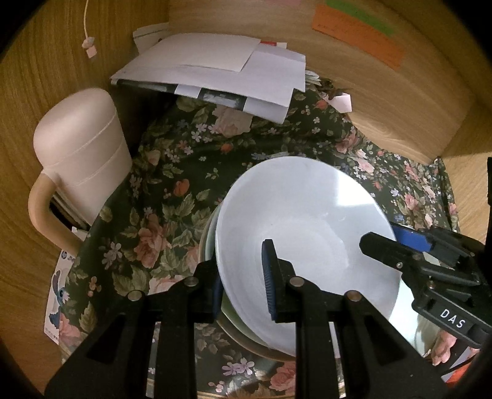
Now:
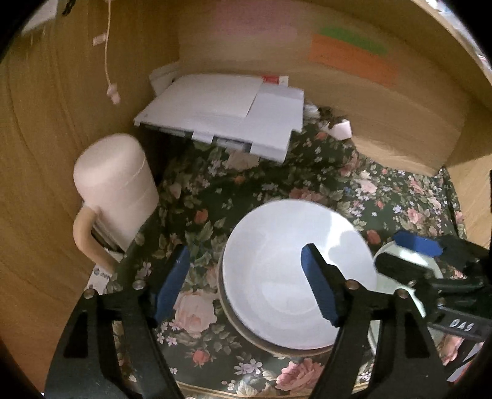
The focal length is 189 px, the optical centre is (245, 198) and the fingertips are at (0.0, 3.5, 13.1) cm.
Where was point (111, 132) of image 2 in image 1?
[83, 88]
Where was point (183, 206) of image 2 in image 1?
[161, 176]
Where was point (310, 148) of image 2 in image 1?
[309, 117]
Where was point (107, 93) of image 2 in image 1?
[82, 45]
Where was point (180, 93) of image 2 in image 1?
[166, 49]
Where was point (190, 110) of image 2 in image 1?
[176, 64]
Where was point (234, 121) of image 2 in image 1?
[226, 75]
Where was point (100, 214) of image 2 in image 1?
[60, 184]
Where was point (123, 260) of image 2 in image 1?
[87, 241]
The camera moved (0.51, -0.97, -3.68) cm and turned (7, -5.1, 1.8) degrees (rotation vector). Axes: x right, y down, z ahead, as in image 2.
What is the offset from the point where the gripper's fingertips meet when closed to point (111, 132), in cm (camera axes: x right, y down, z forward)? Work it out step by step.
Same point in image 1: (83, 88)
Lens distortion: too large to triangulate
Estimated depth ~ 17.6 cm
Right of the camera ~ -16.3 cm
Down from the camera ~ -8.0 cm
Offset = (right, down, depth) - fingertips = (-16.3, -8.0, 17.6) - (0.0, 3.5, 13.1) = (-16.3, -11.5, 4.5) cm
Between the fingers? no
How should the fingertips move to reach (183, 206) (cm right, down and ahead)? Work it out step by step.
Same point in image 1: (161, 176)
Lens distortion: small
Corrected for the turn = (161, 176) rotated by (-7, 5.1, -1.8) degrees = (181, 202)
Parallax in y = 202 - 206 = -4 px, too small to triangulate
Estimated depth ~ 26.5 cm
Right of the camera ~ -9.1 cm
Down from the camera ~ 1.2 cm
Offset = (right, down, depth) - fingertips = (-9.1, 1.2, 26.5) - (0.0, 3.5, 13.1) = (-9.1, -2.3, 13.4) cm
Between the fingers? no
